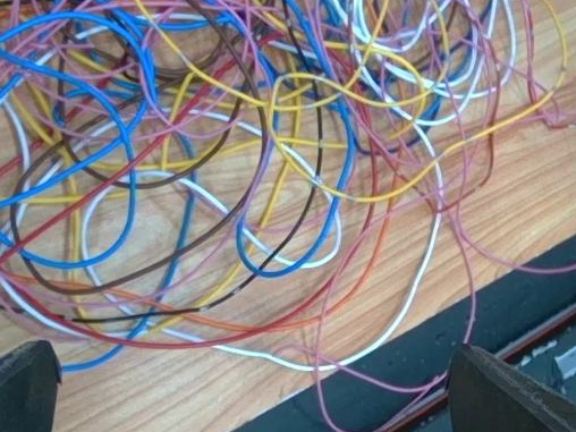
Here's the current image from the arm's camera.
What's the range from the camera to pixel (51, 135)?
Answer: 25.3 cm
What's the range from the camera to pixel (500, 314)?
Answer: 34.4 cm
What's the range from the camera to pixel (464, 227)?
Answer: 33.4 cm
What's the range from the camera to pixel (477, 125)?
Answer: 34.4 cm
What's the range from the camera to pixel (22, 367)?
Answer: 12.2 cm
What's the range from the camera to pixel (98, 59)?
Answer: 26.4 cm
